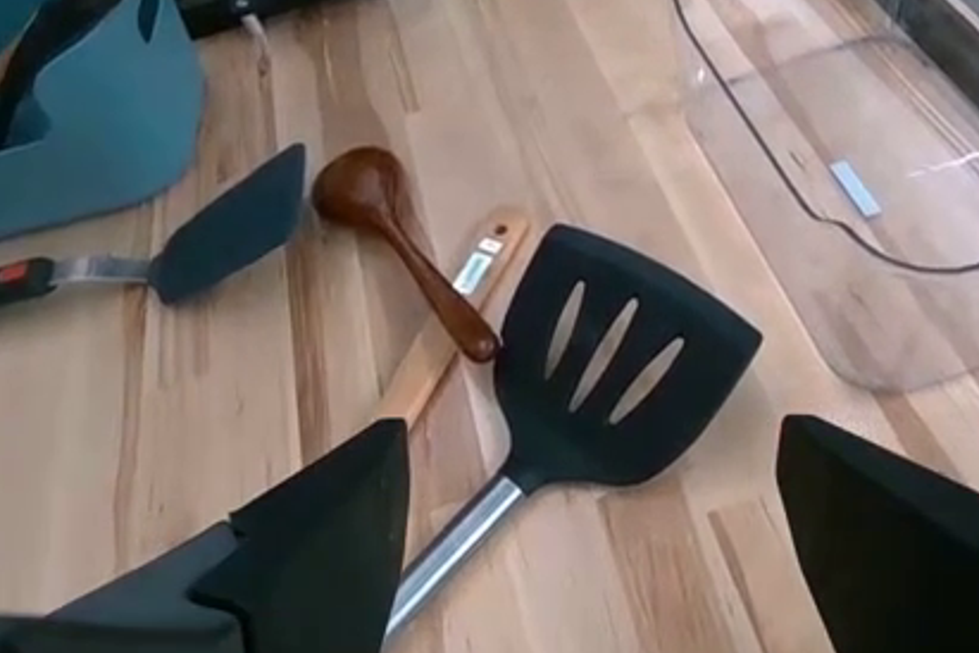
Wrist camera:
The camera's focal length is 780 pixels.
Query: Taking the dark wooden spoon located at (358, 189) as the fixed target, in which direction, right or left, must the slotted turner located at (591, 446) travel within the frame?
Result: left
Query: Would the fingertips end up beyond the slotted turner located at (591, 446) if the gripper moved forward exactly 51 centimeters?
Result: yes
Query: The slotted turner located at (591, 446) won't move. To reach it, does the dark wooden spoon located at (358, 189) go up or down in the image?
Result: down
